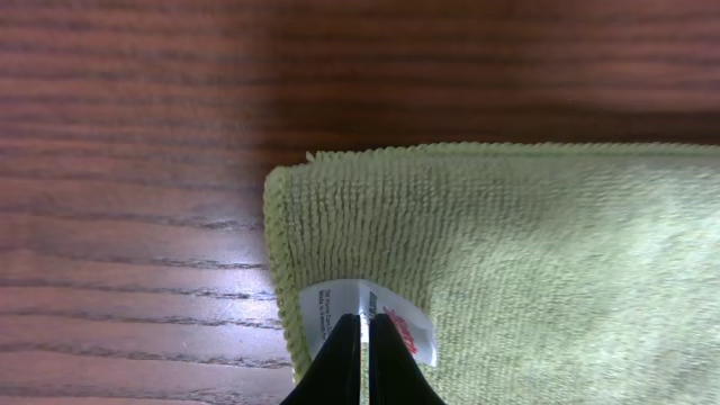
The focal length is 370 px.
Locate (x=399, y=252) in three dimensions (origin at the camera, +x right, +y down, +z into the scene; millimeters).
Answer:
(10, 13, 99)

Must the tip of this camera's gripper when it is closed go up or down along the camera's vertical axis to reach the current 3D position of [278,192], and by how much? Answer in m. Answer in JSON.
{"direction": "up", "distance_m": 0.036}

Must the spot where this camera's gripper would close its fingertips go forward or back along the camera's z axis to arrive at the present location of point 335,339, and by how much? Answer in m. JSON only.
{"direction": "back", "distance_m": 0.019}

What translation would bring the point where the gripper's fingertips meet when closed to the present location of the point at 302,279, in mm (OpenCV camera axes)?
(-16, -13, 5)

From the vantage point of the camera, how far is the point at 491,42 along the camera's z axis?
0.097 m

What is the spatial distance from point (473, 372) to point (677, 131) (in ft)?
0.309

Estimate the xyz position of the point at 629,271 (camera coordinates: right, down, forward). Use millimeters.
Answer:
(76, 20, 103)

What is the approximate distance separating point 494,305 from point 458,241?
0.023 meters

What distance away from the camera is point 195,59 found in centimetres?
9.3

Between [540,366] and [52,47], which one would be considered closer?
[52,47]

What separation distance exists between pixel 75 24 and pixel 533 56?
0.118 m

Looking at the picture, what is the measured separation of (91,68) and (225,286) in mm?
68

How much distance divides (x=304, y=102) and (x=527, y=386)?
4.25 inches

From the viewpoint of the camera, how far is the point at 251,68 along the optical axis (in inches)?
3.72

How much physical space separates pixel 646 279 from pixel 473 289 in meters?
0.051

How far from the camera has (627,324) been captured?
10.8 centimetres

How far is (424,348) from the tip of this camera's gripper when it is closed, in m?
0.025

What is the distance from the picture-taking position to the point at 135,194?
0.101 meters

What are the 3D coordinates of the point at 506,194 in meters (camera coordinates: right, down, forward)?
(0.038, -0.002, 0.096)

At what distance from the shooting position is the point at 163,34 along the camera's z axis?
0.299 ft

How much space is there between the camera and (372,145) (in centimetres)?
10.2

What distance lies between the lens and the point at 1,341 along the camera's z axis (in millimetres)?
110

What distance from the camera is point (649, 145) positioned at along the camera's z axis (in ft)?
0.330
